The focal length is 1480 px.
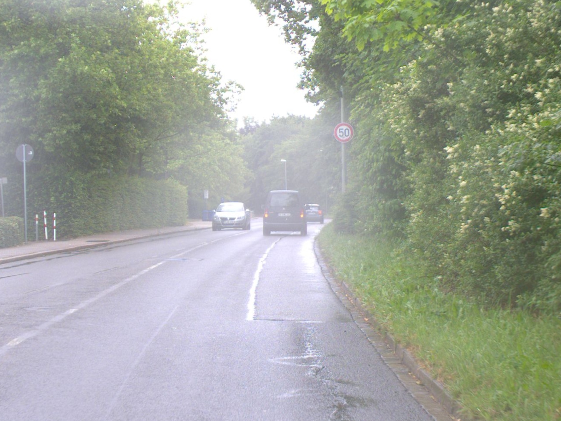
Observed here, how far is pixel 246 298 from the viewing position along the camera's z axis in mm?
20883

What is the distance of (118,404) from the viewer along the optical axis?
1048cm

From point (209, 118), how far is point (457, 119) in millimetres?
60077

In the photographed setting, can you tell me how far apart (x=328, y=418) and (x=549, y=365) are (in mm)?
1545

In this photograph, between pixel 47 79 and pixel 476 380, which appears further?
pixel 47 79

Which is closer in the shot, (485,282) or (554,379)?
(554,379)

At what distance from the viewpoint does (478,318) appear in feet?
45.0

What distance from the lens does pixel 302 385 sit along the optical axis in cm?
1179

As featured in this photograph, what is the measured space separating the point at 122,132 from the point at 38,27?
244 inches

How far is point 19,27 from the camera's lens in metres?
57.1

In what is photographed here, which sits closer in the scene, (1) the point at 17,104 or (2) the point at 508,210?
(2) the point at 508,210

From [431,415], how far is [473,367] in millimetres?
543

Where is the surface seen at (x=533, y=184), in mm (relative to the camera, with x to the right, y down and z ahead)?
(2227, -228, 13171)

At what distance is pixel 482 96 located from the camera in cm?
1574

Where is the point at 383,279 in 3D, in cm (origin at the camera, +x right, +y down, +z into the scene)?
(144, 97, 2097)

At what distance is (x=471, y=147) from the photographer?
16.8 m

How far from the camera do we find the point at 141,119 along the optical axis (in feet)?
206

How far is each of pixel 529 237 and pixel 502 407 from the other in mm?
5054

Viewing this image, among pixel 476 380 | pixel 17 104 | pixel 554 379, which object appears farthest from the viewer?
pixel 17 104

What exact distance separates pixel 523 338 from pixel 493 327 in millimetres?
1354

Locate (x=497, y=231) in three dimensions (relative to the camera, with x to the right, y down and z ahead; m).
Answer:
(2.09, 0.20, 14.32)

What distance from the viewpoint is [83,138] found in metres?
54.4

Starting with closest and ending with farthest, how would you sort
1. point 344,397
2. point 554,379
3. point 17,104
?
point 554,379 < point 344,397 < point 17,104
